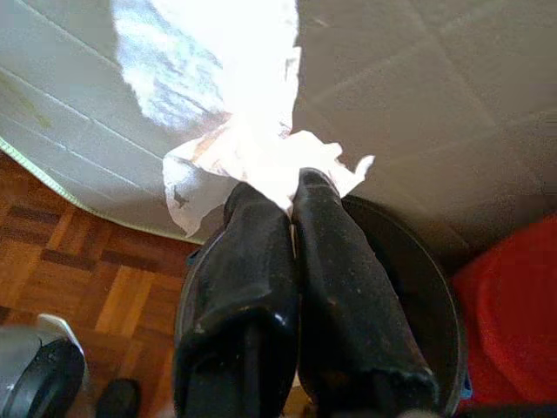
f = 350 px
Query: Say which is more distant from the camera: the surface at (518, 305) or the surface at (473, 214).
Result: the surface at (473, 214)
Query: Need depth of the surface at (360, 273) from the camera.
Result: 0.059 m
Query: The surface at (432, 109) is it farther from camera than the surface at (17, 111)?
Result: nope
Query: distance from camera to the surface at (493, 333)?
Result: 0.321 m
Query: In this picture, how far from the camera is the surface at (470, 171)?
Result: 0.315 m
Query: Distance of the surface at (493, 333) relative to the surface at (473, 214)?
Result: 0.123 m
